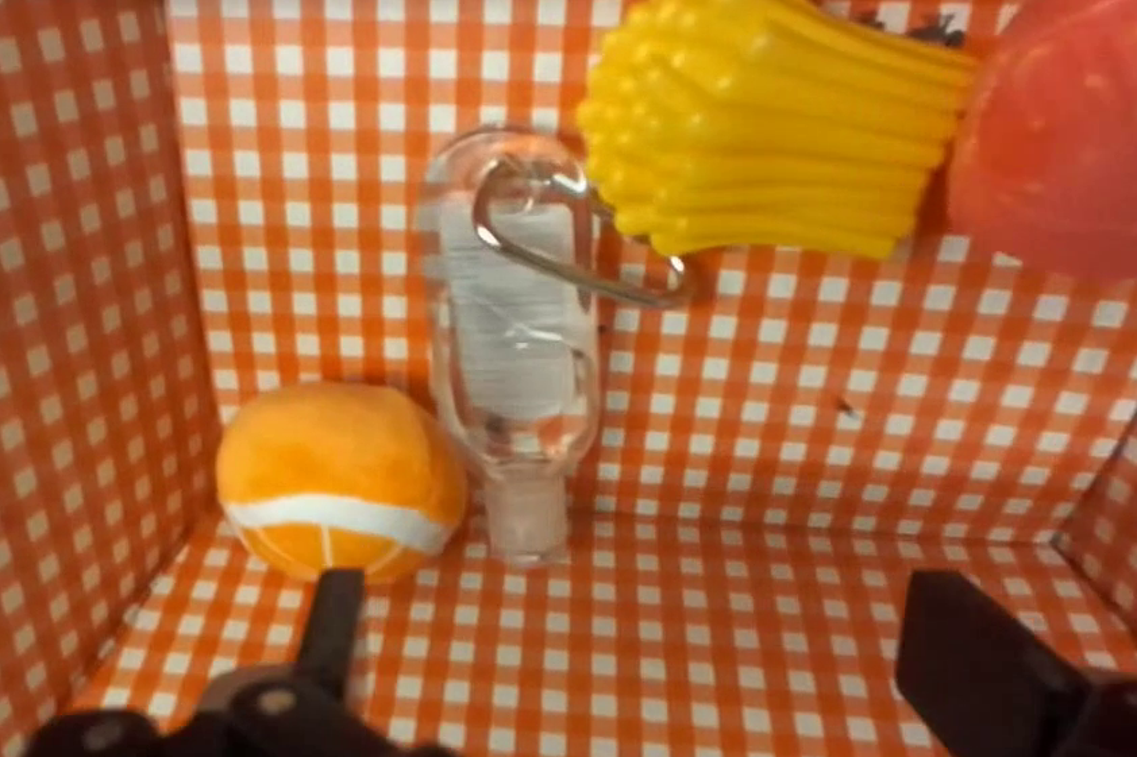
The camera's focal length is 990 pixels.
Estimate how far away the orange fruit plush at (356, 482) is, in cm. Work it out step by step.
True size ≈ 5.6 cm
Edge pixels: (216, 477), (465, 486)
Apparent size = √((465 − 216)² + (486 − 477)²) = 249 px
Distance = focal length × true size / apparent size = 990 × 5.6 / 249 = 22.3 cm
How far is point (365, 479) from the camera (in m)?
0.209
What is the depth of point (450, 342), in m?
0.220
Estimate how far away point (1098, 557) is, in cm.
22.5
